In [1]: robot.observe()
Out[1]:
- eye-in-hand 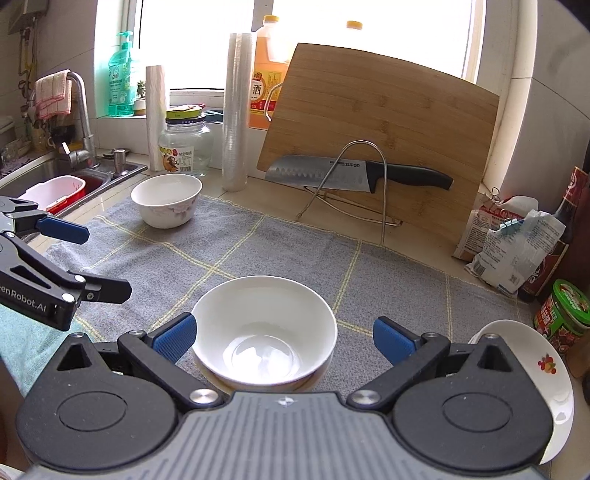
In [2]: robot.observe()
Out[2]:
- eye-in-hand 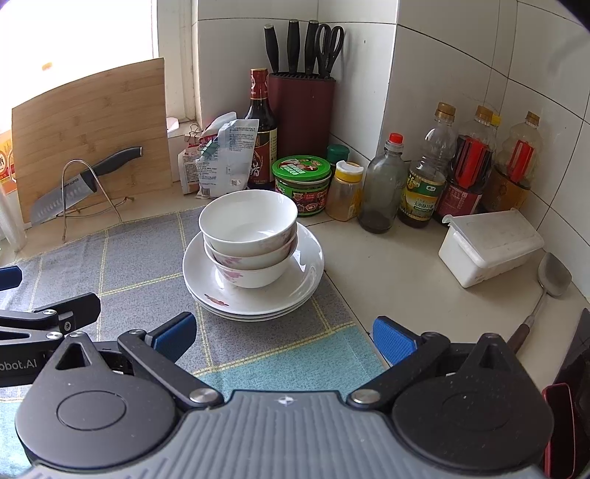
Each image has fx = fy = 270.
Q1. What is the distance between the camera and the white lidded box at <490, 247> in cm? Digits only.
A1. 33.8

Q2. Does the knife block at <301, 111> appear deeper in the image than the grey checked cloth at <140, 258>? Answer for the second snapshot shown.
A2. Yep

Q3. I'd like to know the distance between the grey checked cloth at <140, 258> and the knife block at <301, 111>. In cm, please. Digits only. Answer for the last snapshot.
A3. 38.7

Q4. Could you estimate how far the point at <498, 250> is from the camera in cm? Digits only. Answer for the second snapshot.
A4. 33.4

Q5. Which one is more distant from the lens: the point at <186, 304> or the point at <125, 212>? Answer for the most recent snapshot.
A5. point at <125, 212>

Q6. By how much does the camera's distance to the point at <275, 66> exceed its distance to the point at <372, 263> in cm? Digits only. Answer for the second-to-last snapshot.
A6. 5.9

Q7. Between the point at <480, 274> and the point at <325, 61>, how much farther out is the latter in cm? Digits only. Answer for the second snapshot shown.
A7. 5.5

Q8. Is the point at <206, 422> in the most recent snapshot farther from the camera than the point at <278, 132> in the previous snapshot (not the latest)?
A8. Nope

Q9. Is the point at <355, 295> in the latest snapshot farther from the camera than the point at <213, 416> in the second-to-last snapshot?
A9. Yep

